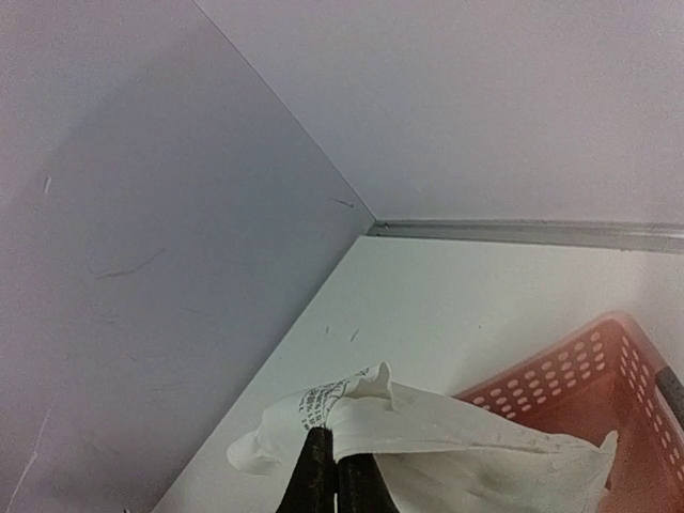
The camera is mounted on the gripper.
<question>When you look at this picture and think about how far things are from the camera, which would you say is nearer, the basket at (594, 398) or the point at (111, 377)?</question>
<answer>The basket at (594, 398).</answer>
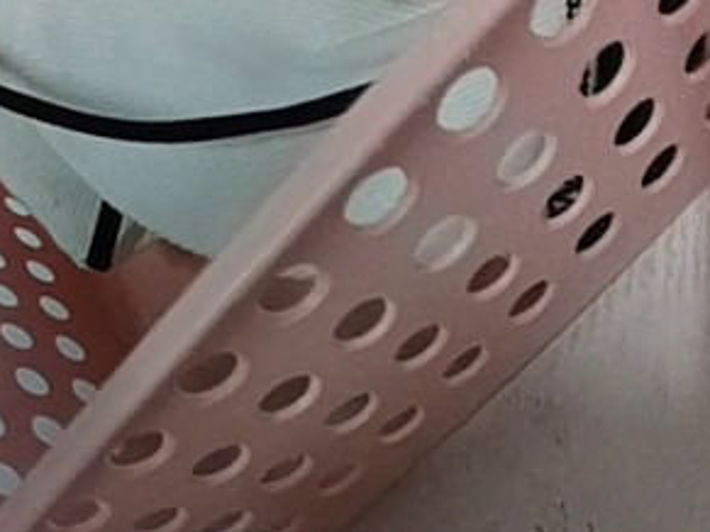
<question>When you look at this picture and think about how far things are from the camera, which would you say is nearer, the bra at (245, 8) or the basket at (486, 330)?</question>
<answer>The basket.</answer>
